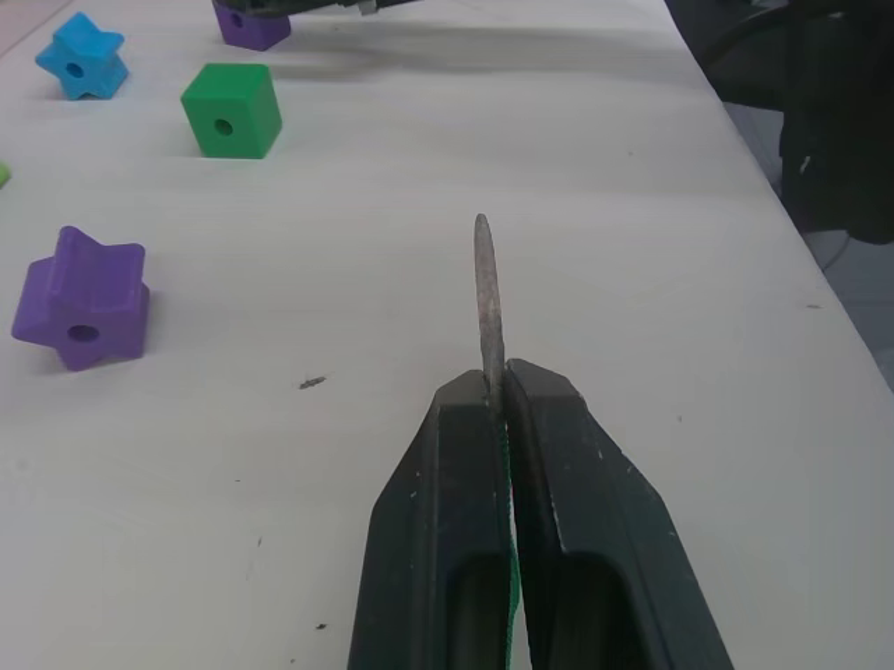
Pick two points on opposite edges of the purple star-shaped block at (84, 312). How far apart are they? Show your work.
Physical size ≈ 3.7 cm
Endpoints: (69, 368), (103, 244)
Size in pixels = √((103 − 69)² + (368 − 244)²) = 129 px
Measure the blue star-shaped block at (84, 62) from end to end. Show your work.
Physical size ≈ 3.8 cm
Endpoints: (64, 92), (107, 30)
Size in pixels = √((107 − 64)² + (92 − 30)²) = 75 px
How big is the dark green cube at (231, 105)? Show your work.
Physical size ≈ 3.9 cm
Endpoints: (231, 63), (231, 158)
Size in pixels = 158 − 63 = 95 px
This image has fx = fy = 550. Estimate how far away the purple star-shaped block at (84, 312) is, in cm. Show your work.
Distance = focal length × physical size / size in pixels = 550 × 3.7 / 129 = 15.8 cm
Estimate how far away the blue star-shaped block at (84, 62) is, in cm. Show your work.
Distance = focal length × physical size / size in pixels = 550 × 3.8 / 75 = 27.9 cm
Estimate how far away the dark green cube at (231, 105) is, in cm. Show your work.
Distance = focal length × physical size / size in pixels = 550 × 3.9 / 95 = 22.6 cm
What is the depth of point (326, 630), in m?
0.115
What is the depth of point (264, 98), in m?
0.231
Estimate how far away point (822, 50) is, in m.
0.849
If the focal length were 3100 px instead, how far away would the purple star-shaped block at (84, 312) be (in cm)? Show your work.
Distance = focal length × physical size / size in pixels = 3100 × 3.7 / 129 = 88.9 cm
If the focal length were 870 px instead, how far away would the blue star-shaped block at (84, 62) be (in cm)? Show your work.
Distance = focal length × physical size / size in pixels = 870 × 3.8 / 75 = 44.1 cm
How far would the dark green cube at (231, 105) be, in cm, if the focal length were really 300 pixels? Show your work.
Distance = focal length × physical size / size in pixels = 300 × 3.9 / 95 = 12.3 cm
